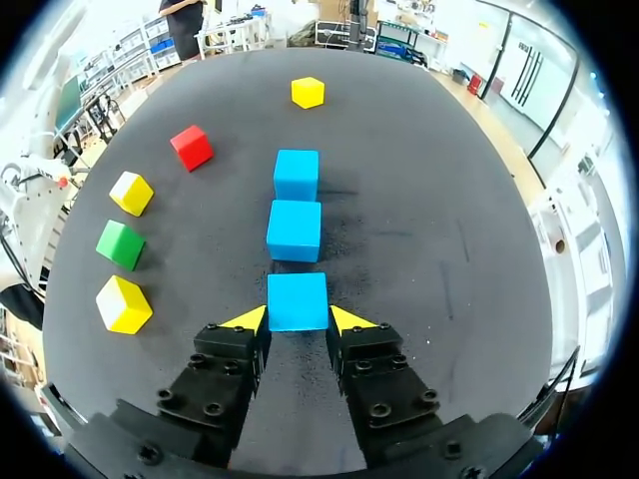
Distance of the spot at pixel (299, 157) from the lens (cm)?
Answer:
14.4
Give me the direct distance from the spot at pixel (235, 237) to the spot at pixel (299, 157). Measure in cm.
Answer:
7.3
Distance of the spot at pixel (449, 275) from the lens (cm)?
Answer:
13.0
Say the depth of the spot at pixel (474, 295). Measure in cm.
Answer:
12.1
